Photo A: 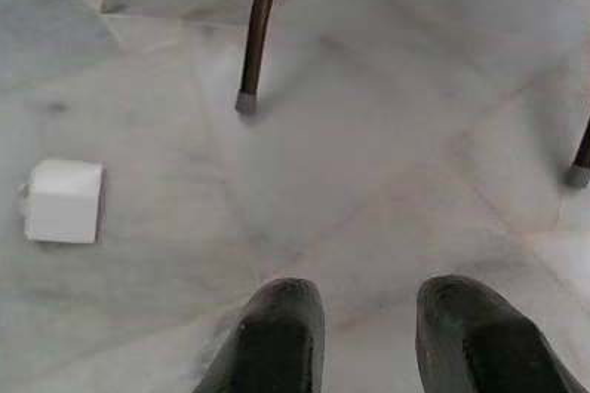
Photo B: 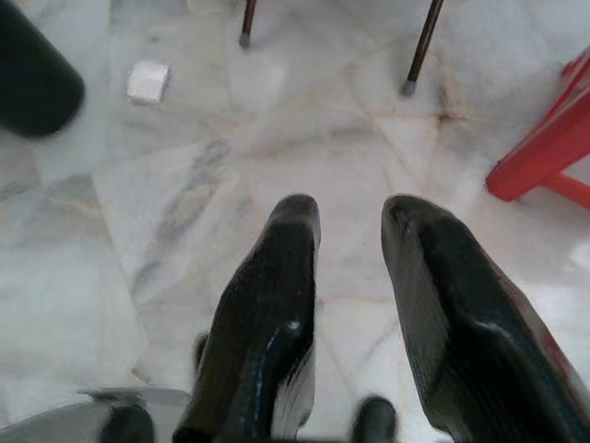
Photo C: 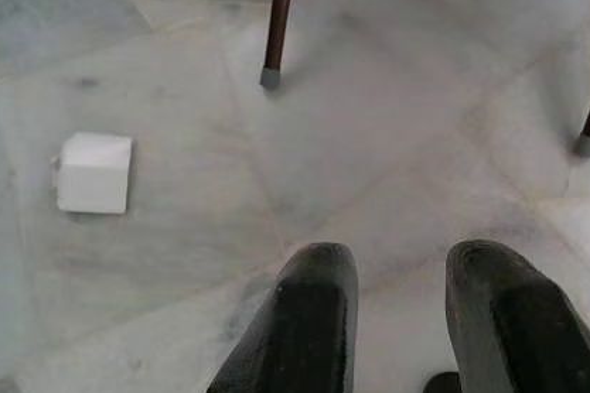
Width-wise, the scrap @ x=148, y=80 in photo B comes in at 100 mm.
